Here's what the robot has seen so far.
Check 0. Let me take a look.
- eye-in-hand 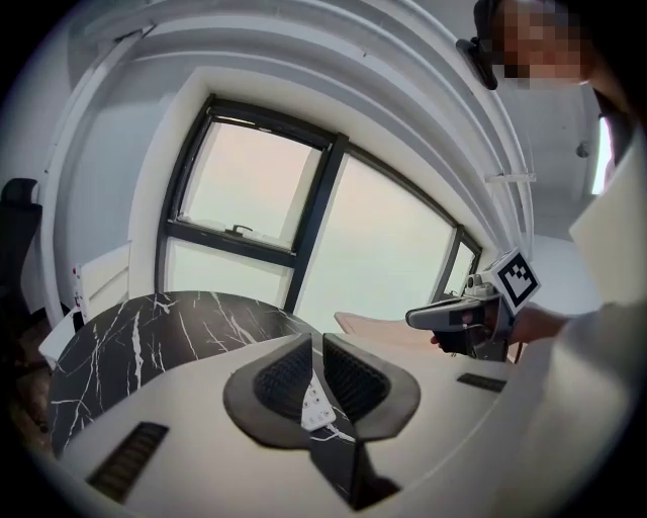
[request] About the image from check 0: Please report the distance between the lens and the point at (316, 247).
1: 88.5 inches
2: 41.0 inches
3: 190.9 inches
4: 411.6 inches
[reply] 2
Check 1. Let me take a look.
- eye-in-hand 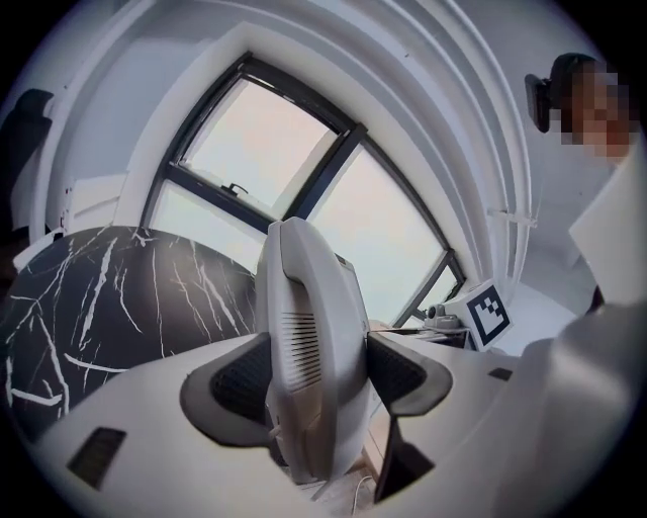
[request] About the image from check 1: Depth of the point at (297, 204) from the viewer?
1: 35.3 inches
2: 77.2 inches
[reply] 1
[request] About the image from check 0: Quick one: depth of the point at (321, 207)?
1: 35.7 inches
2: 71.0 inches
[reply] 1
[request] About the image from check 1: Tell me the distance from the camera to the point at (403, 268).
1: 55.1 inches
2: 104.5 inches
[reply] 1
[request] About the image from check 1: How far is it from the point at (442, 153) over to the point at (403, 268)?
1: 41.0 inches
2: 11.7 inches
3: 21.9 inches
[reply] 1
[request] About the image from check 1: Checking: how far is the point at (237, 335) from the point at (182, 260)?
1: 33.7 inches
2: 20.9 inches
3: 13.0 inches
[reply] 3
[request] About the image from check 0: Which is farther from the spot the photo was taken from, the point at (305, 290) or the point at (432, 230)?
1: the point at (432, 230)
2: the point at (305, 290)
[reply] 1
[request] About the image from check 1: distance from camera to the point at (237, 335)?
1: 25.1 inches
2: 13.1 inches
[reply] 2
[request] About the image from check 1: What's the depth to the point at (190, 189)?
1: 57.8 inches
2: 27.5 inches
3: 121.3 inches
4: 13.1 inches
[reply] 2
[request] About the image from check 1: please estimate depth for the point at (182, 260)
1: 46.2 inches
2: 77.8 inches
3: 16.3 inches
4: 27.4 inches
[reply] 3
